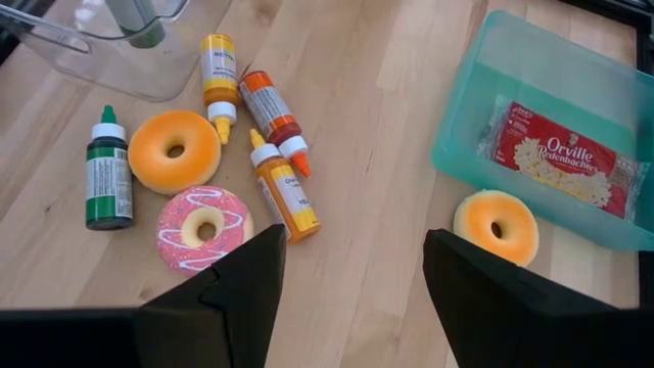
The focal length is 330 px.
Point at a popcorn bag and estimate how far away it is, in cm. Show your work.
Position in the image: (567, 153)
Endpoints: (489, 124), (634, 190)
Apparent size = √((634 - 489)² + (190 - 124)²) = 159 px
Actual size ≈ 17.5 cm
Depth = focal length × actual size / apparent size = 330 × 17.5 / 159 = 36.3 cm
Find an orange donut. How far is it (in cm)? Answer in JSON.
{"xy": [495, 225], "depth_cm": 33.5}
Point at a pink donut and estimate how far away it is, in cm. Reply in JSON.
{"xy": [204, 227], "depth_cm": 30.3}
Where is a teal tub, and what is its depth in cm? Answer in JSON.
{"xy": [480, 112], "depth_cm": 39.3}
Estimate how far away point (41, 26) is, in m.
0.262
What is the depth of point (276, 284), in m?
0.093
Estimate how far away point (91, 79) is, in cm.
35.0
